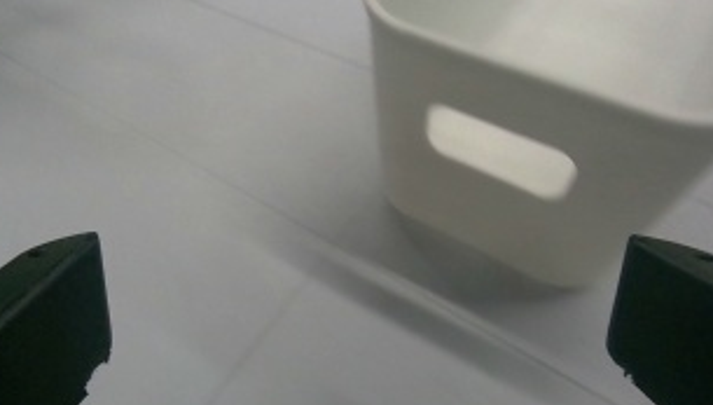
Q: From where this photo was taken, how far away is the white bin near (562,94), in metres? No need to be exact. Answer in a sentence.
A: In this image, the depth of the white bin near (562,94) is roughly 0.12 metres.
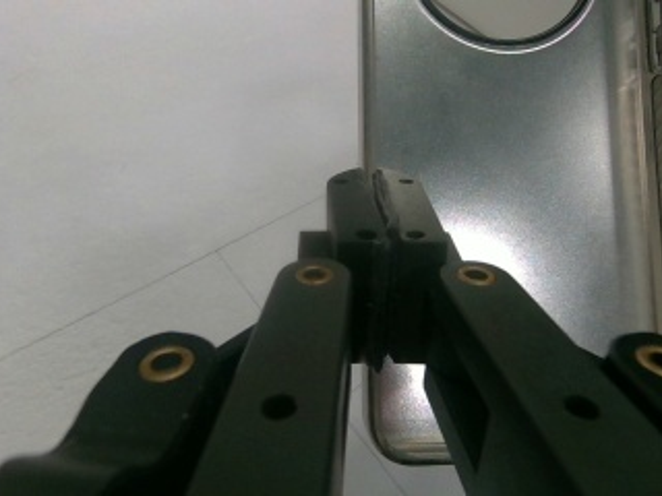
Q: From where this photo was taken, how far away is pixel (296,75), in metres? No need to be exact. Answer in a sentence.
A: In this image, the depth of pixel (296,75) is roughly 0.31 metres.
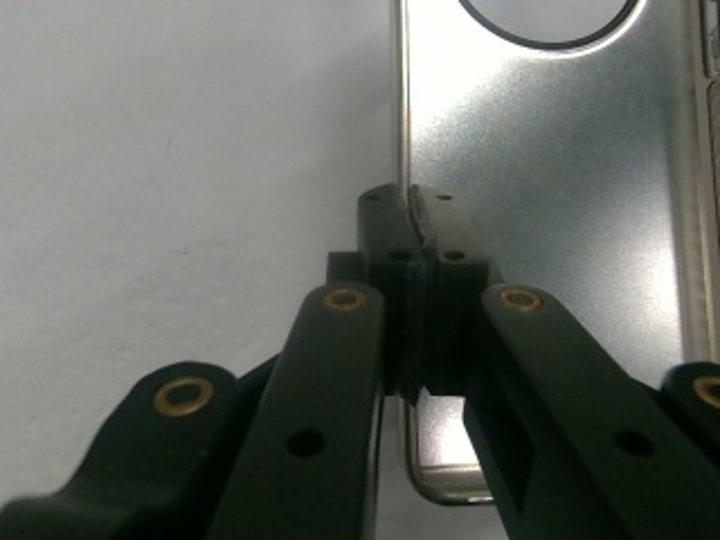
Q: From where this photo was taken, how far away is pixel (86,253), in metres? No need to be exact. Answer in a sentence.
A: In this image, the depth of pixel (86,253) is roughly 0.13 metres.
